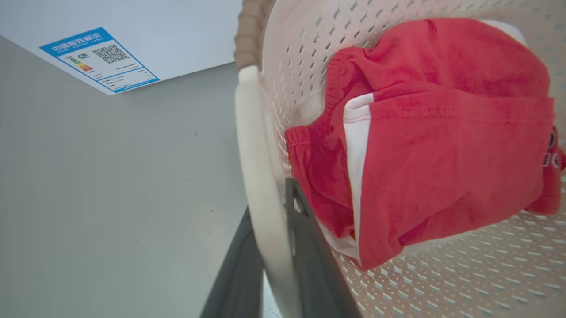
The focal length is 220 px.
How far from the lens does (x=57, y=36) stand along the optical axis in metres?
0.18

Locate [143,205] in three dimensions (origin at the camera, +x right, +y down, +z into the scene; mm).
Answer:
(-203, 55, 311)

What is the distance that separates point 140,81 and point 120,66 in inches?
1.61

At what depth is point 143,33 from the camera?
0.20 m

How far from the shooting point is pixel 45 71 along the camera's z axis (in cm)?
31.8

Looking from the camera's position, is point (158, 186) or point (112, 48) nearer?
point (112, 48)

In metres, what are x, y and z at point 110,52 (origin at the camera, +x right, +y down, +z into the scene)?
(-0.177, -0.119, 0.214)

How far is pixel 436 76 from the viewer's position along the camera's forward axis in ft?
0.57

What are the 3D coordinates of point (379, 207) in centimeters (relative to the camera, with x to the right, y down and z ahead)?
(7.0, 2.9, 15.7)

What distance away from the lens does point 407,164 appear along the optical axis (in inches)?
6.09

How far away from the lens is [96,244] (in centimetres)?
30.2

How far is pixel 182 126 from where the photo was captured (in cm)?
32.1

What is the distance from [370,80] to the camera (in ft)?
0.57

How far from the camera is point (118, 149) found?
1.029 feet

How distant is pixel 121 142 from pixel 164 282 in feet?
0.70

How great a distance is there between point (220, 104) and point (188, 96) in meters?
0.05

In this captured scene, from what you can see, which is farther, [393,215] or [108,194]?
[108,194]

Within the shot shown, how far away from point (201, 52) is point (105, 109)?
0.19 metres

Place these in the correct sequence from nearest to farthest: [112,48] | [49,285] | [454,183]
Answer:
1. [454,183]
2. [112,48]
3. [49,285]

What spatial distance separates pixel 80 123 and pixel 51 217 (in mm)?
147

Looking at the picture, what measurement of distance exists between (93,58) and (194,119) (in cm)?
13.3

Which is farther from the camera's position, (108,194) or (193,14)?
(108,194)

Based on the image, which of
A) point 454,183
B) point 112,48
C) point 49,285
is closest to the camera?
point 454,183
